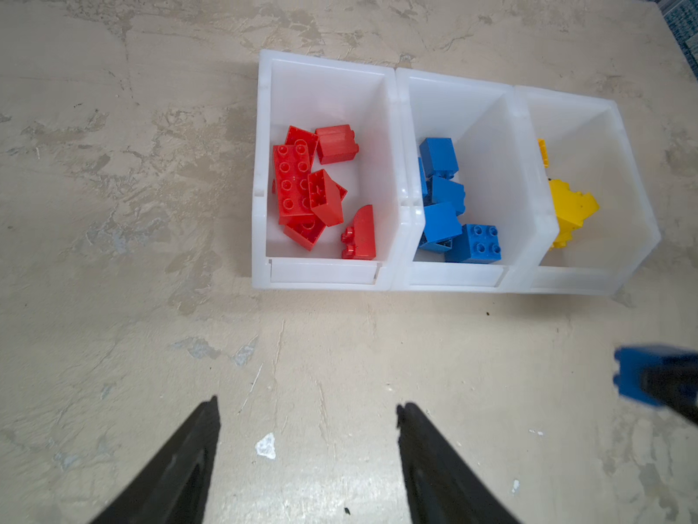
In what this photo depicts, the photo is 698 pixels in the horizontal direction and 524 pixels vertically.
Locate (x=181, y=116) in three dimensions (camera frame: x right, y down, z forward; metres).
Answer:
(-0.174, -0.141, 0.280)

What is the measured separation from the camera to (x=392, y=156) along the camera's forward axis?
248 millimetres

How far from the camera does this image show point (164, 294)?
0.776ft

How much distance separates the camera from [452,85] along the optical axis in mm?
282

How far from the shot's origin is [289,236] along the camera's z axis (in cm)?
27.9

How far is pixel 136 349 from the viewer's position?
221 mm

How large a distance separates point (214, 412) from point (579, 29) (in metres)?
0.70

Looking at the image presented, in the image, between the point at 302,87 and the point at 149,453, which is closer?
the point at 149,453

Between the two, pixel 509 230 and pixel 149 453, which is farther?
pixel 509 230

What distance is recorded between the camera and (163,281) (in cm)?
23.9

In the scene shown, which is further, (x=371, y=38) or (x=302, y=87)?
(x=371, y=38)

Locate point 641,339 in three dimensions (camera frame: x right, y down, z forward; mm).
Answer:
(316, 79, 371)

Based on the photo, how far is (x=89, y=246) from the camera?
0.23 meters

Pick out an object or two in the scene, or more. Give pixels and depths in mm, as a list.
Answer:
- bare mottled beige bench (87, 228): 230 mm

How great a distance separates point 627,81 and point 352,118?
18.67 inches

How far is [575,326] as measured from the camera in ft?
1.15

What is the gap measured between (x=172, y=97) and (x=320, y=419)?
329mm

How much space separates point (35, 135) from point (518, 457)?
0.53 meters
